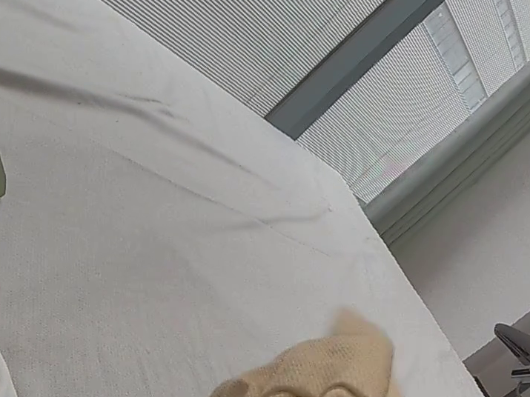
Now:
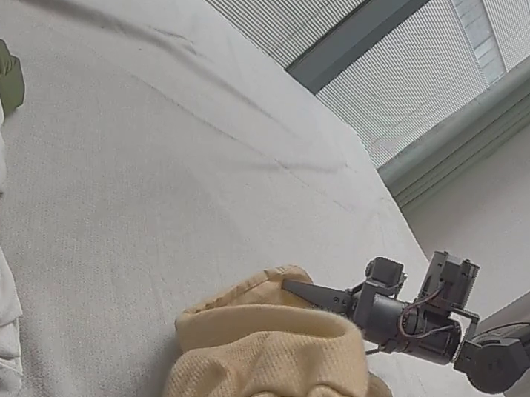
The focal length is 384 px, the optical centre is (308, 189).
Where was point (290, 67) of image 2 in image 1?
[270, 115]
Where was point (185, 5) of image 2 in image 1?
[161, 66]
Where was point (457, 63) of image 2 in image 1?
[433, 97]
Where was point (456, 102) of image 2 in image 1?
[435, 135]
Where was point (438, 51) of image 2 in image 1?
[413, 87]
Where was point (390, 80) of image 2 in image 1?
[368, 119]
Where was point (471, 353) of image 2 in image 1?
moved
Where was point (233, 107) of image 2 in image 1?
[211, 168]
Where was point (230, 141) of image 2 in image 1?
[209, 204]
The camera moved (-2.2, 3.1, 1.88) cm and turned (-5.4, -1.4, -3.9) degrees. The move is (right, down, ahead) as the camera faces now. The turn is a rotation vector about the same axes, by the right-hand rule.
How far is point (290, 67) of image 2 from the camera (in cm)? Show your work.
Same point in image 1: (270, 115)
Lens distortion: small
Without the rotation = (270, 115) rotated by (5.4, 1.4, 3.9) degrees = (285, 75)
Parallax in y = 75 − 67 = 8 px, too small to triangulate
Depth ≈ 152.3 cm
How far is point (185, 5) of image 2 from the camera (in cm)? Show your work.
Same point in image 1: (161, 66)
Lens distortion: too large to triangulate
Depth ≈ 84.3 cm
